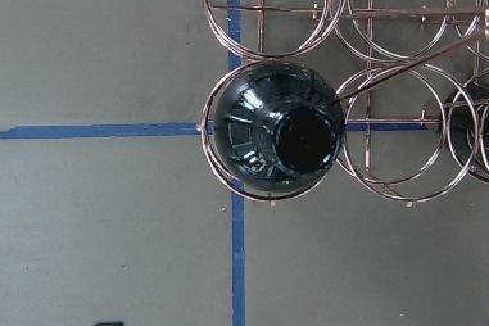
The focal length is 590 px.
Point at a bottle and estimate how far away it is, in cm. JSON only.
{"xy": [277, 117], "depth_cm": 22.6}
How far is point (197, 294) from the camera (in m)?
0.477
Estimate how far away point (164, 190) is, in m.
0.471
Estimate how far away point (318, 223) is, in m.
0.479
